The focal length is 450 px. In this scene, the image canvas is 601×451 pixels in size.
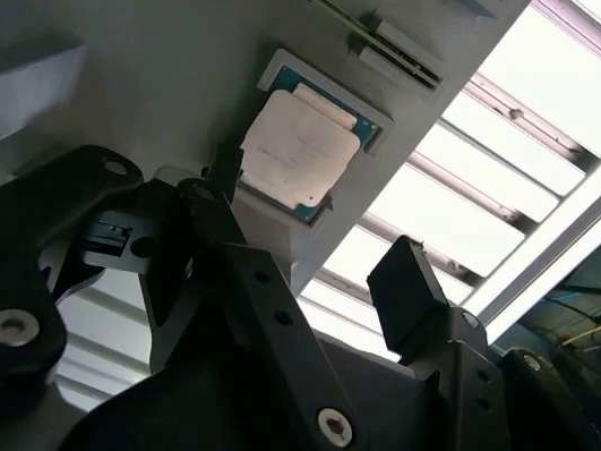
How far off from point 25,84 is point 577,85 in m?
0.221

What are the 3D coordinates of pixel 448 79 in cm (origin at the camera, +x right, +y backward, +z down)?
(6.2, -19.0, -6.1)

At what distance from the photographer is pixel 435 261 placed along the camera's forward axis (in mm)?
245

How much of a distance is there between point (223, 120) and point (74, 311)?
14.9cm

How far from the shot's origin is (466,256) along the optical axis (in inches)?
9.44

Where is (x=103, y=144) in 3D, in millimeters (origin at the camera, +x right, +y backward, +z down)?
(-90, -202, -37)

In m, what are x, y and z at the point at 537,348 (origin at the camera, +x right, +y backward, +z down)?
(0.707, -1.344, 0.367)

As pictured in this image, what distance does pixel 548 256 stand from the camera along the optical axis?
24.1 cm

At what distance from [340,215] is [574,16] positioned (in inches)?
5.03

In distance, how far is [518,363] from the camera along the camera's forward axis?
4.20 inches

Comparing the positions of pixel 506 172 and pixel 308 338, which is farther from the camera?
pixel 506 172

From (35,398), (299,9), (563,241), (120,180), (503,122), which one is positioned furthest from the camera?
(563,241)

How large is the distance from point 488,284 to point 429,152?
88 millimetres

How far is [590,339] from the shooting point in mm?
1356

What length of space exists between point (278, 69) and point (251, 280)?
4.58 inches

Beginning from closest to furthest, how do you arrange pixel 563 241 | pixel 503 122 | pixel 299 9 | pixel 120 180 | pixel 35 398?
1. pixel 35 398
2. pixel 120 180
3. pixel 299 9
4. pixel 503 122
5. pixel 563 241

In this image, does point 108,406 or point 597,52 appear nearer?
point 108,406

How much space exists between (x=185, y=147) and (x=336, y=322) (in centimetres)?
13.2

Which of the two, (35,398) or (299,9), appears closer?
(35,398)

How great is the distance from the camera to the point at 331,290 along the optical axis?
9.90 inches

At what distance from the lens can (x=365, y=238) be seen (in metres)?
0.234

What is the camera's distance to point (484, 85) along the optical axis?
7.80 inches

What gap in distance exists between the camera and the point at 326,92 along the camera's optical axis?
0.180 metres
